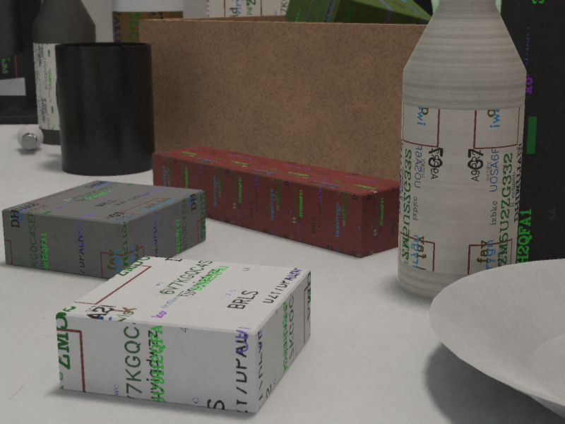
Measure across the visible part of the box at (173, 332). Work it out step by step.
Actual size ≈ 10.2 cm
Endpoints: (56, 323), (304, 343)
Size in pixels = √((304 − 56)² + (343 − 323)²) = 249 px
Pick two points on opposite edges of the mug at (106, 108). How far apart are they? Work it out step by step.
Actual size ≈ 7.6 cm
Endpoints: (58, 110), (152, 107)
Size in pixels = √((152 − 58)² + (110 − 107)²) = 94 px
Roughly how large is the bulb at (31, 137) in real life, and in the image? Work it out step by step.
Actual size ≈ 2.3 cm
Endpoints: (17, 137), (42, 137)
Size in pixels = 42 − 17 = 25 px
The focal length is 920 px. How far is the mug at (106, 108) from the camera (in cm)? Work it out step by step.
Distance = focal length × actual size / size in pixels = 920 × 7.6 / 94 = 74.4 cm
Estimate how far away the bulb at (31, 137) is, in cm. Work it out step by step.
Distance = focal length × actual size / size in pixels = 920 × 2.3 / 25 = 84.6 cm
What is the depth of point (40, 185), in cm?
70.3
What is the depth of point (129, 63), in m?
0.726
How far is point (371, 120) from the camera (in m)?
0.695
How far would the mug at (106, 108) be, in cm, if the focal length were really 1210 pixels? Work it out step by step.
Distance = focal length × actual size / size in pixels = 1210 × 7.6 / 94 = 97.8 cm
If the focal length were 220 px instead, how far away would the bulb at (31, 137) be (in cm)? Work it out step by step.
Distance = focal length × actual size / size in pixels = 220 × 2.3 / 25 = 20.2 cm
